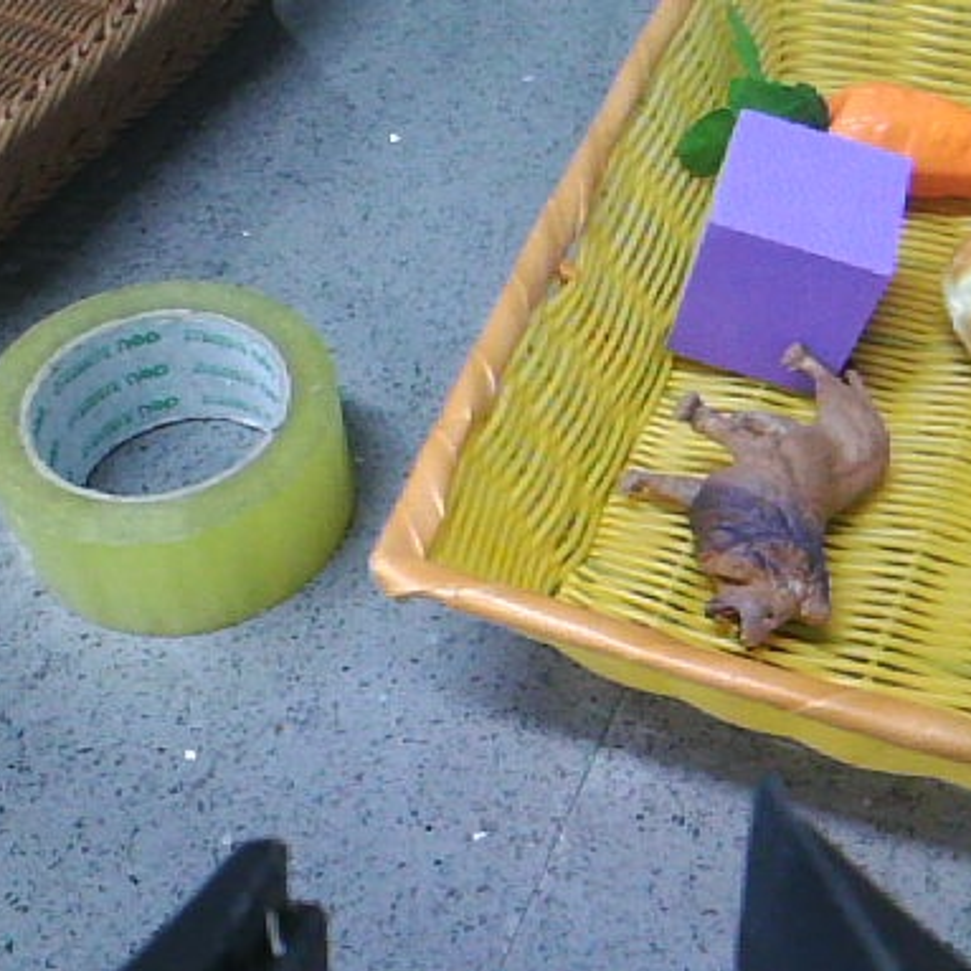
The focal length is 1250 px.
### left/right + up/down from the gripper's centerline to the purple box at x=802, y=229
(Unit: centimetres)
9.0 right; 3.6 up

### distance left right from fingers to the tape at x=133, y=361? (Unit: centimetres)
12.7 left

### How far in front of the tool tip does the tape sit along the approach axis, ignoring sideways offset? (Unit: centimetres) Leave out the unit.
31.6

### How far ahead along the tool axis is the purple box from the TCP? (Unit: centimetres) Leave out the unit.
30.9

